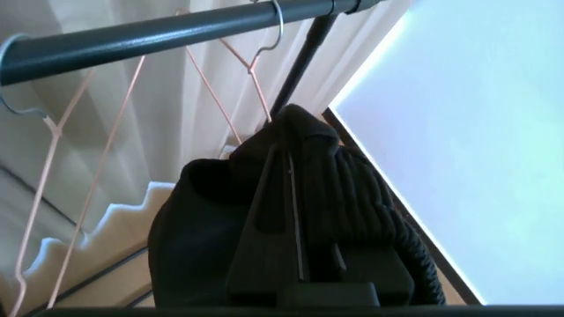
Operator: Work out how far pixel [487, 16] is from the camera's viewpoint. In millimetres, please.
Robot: 1031 mm.
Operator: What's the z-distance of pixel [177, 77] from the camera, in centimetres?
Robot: About 74.1 cm.
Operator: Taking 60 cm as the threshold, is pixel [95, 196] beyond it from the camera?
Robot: Yes.
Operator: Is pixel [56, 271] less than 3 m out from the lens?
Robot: Yes.
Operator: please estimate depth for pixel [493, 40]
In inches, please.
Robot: It's about 41.1 in away.
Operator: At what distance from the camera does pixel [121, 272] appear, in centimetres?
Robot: Roughly 115.8 cm.
